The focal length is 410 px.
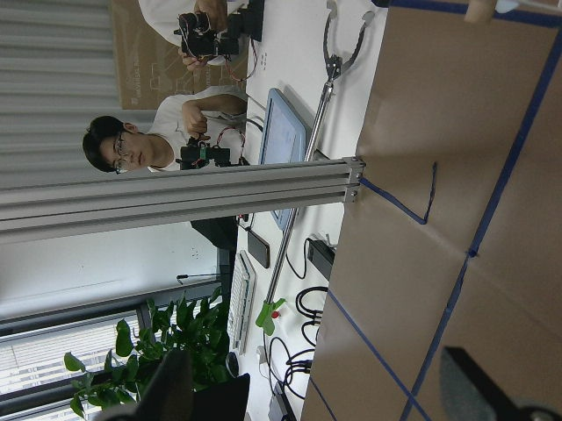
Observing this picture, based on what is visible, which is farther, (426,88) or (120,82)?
(120,82)

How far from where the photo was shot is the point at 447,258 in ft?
1.577

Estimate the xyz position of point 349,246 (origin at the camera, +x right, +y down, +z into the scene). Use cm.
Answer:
(10.9, 5.8, 66.3)

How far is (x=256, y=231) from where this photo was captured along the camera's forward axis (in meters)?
1.252

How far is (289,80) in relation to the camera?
949mm

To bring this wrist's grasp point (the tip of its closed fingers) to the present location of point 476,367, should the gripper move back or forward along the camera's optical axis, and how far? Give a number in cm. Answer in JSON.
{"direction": "back", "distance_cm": 3.3}

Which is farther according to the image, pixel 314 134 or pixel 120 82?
pixel 120 82

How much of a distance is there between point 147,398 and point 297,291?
93.9 cm

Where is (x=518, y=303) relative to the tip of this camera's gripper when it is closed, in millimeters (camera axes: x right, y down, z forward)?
(222, 35, 243)

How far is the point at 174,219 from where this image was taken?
1.658ft

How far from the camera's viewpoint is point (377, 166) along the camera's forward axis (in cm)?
57.6

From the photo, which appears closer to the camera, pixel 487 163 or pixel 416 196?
pixel 487 163

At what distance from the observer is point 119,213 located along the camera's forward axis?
47.1cm

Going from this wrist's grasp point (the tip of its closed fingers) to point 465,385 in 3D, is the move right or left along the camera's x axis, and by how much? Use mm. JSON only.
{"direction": "right", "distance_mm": 44}

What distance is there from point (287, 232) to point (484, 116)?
0.567m

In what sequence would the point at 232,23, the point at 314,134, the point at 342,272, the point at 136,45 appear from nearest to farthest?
the point at 342,272 → the point at 314,134 → the point at 232,23 → the point at 136,45

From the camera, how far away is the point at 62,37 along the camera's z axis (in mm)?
2812

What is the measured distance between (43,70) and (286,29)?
2.623 m

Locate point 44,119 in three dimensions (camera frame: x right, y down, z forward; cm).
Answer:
(-175.3, -66.9, 299.3)

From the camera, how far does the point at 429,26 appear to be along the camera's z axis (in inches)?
18.18

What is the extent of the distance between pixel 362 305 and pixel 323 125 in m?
0.375

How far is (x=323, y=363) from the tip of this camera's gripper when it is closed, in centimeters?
68.8

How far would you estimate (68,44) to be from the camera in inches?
111.93

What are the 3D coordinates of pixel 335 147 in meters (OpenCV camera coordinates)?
(0.104, -0.124, 0.803)

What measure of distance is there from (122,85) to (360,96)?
7.796 ft

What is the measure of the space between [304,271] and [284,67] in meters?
0.487

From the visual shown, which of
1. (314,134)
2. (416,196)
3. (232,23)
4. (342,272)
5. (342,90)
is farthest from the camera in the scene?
(232,23)
